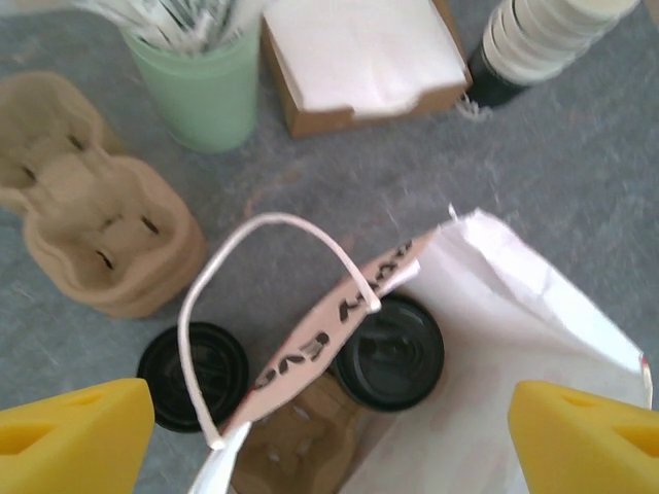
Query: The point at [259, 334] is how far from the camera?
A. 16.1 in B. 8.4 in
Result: A. 16.1 in
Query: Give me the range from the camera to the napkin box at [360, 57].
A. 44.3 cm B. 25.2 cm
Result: A. 44.3 cm
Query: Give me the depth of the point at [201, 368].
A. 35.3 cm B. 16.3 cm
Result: A. 35.3 cm
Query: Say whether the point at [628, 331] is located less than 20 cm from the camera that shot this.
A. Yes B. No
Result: B. No
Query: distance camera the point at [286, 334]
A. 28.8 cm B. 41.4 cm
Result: B. 41.4 cm
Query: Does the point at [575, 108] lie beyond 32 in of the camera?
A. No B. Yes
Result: A. No
